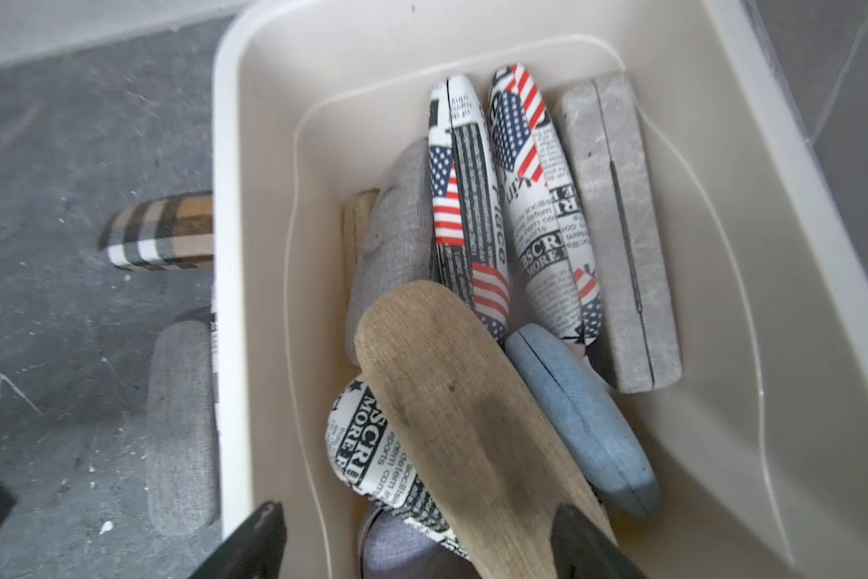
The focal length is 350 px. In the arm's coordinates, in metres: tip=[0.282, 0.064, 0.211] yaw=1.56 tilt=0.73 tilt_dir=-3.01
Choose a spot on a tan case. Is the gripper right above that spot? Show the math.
Tan case: at (462, 416)
Where the gripper would land: (438, 490)
Error right in the picture ≈ 0.009 m
Error up in the picture ≈ 0.025 m
Picture right, in the arm's axes = (cos(yaw), sin(yaw)) = (cos(1.56), sin(1.56)) = (0.011, 1.000)
Picture up, in the arm's axes = (-sin(yaw), cos(yaw)) = (-1.000, 0.011)
Move = error right * picture right + error up * picture up = 0.009 * (0.011, 1.000) + 0.025 * (-1.000, 0.011) = (-0.025, 0.009) m
Target = tip + move = (0.282, 0.064) + (-0.025, 0.009) = (0.257, 0.073) m
Length of the move = sqrt((-0.025)^2 + 0.009^2) = 0.027 m
Lined up (within 0.02 m)? 0.027 >= 0.02, so no
